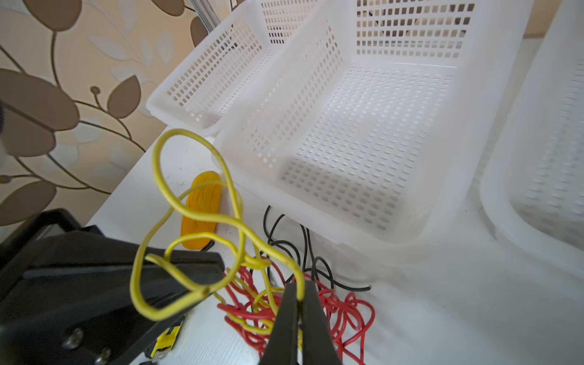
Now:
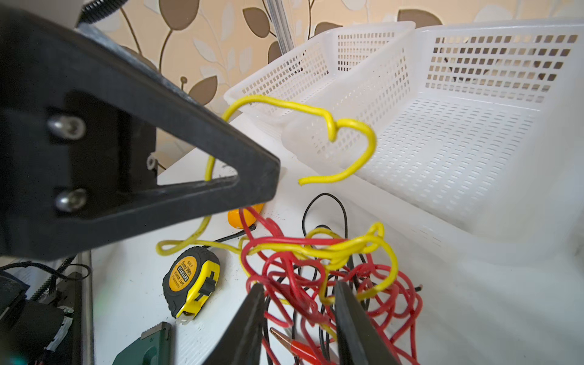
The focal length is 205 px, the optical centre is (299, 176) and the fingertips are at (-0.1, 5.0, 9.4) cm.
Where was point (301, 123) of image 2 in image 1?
[236, 125]
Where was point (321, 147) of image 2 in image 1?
[261, 146]
